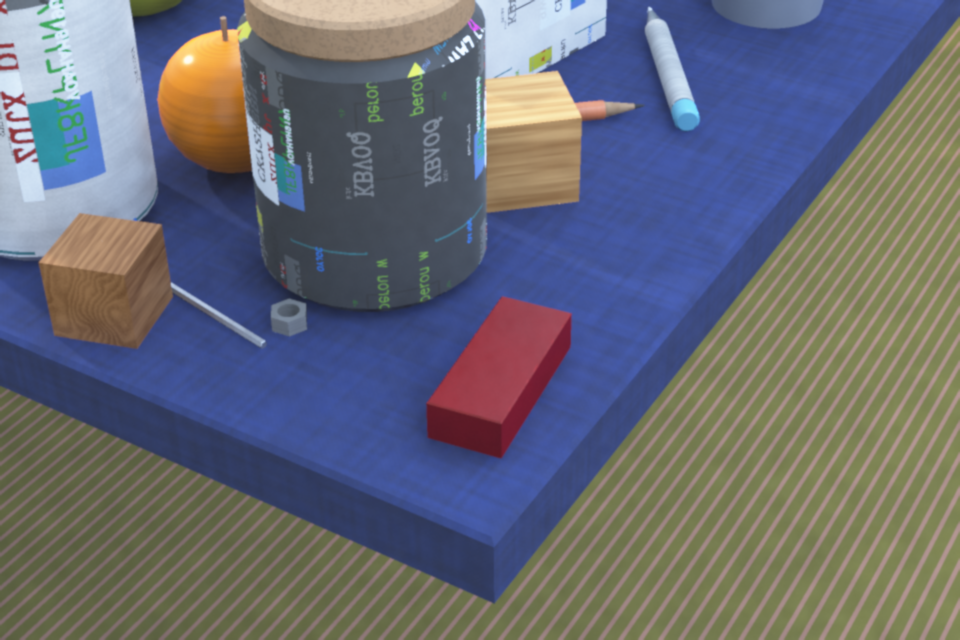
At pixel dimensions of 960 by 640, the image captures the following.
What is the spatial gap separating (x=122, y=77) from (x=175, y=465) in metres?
1.074

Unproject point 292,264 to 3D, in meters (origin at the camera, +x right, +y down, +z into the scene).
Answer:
(-0.070, -0.021, 0.595)

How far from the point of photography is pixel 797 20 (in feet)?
2.577

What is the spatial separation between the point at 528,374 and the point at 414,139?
0.091m

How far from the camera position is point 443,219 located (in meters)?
0.583

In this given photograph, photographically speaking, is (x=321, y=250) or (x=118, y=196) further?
(x=118, y=196)

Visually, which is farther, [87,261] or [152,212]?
[152,212]

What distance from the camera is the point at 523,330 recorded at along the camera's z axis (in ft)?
1.857

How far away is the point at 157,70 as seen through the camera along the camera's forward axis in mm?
757

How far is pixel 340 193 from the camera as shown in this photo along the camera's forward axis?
56.4cm

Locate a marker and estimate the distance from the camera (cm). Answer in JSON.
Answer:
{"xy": [671, 73], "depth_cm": 72.7}

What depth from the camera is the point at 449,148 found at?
1.862 feet

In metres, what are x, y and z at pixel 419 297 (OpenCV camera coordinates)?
(-0.023, -0.008, 0.597)

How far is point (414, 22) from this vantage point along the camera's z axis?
1.751 ft

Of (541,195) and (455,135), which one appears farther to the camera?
(541,195)

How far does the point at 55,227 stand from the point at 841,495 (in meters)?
1.130

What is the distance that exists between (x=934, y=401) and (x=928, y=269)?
0.816ft

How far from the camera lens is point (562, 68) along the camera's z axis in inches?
29.72

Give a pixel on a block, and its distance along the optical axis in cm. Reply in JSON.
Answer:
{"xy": [499, 377], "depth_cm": 54.5}
